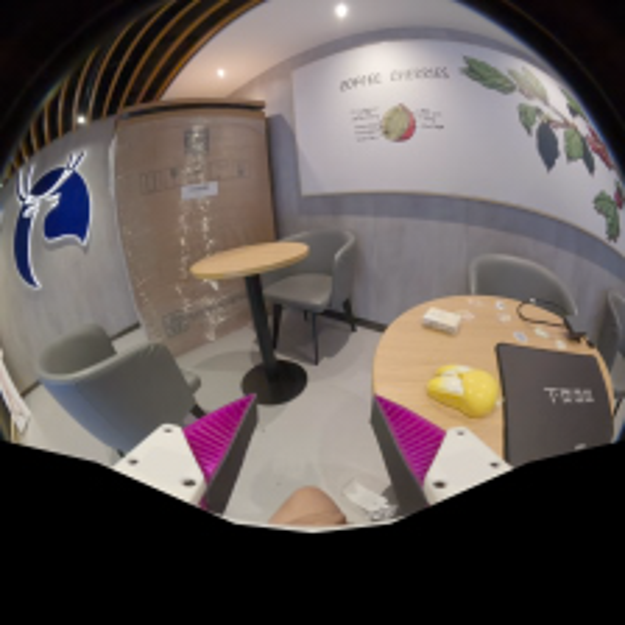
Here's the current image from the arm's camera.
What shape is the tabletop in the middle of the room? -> Round
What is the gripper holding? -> The gripper isn't holding anything.
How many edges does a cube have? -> Twelve
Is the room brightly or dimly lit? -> Brightly lit
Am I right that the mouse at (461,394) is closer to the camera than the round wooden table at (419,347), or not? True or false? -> true
